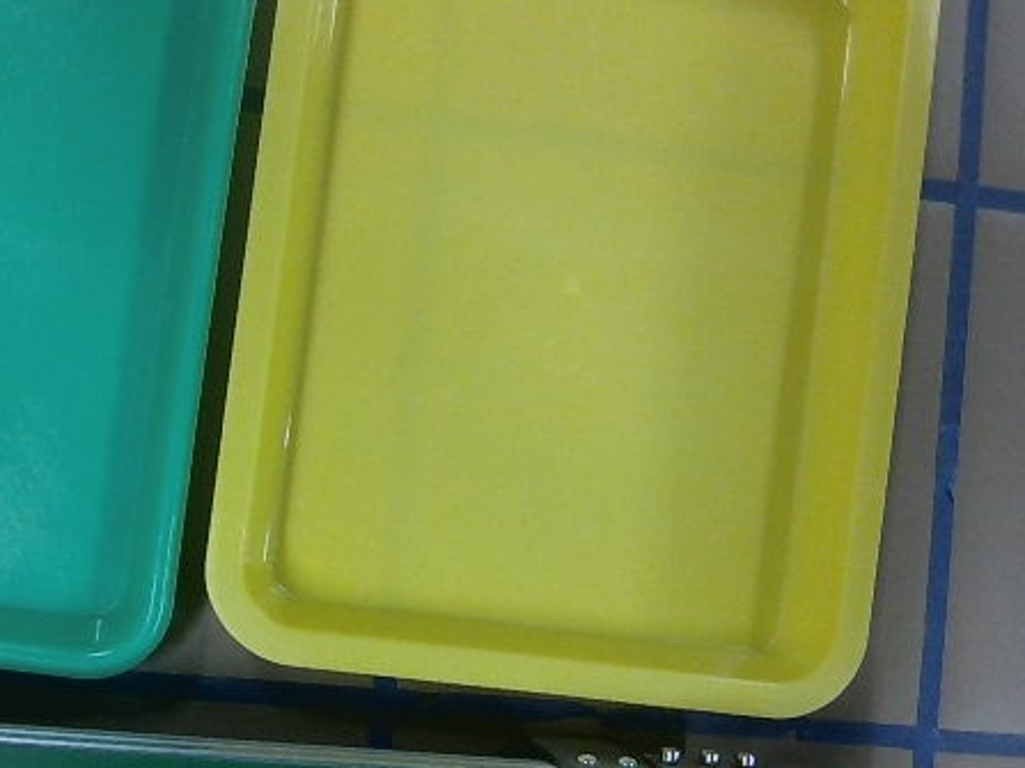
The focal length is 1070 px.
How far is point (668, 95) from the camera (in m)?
0.447
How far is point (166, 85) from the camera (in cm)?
42.2
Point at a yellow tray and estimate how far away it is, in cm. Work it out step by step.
Location: (572, 322)
Opposite edges: (245, 271), (899, 345)
Size in pixels = √((899 − 245)² + (345 − 271)²) = 658 px
True size ≈ 26.1 cm
Depth = focal length × true size / size in pixels = 1070 × 26.1 / 658 = 42.4 cm
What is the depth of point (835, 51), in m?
0.455
